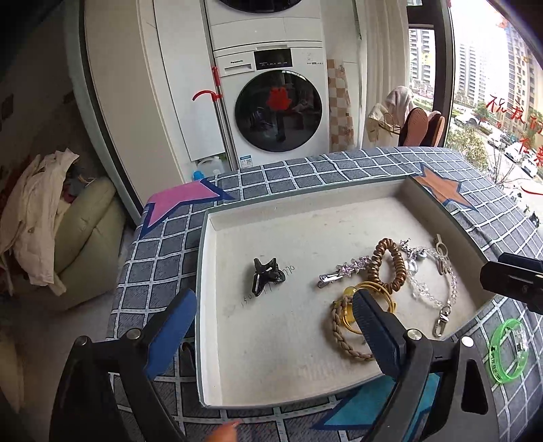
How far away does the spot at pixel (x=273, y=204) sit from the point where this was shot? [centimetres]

It's 25.2 centimeters away.

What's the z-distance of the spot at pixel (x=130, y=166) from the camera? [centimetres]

I'd estimate 74.6 centimeters.

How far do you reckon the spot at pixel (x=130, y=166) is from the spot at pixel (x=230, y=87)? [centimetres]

Somewhere around 62.2 centimeters.

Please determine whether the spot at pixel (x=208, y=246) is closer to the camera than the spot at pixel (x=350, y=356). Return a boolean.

false

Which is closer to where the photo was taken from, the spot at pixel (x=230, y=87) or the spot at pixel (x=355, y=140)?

It looks like the spot at pixel (x=230, y=87) is nearer.

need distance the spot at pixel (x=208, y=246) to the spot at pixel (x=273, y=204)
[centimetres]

Looks like 9.2 centimeters.

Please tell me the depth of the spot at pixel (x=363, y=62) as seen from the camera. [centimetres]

97.7 centimeters from the camera.

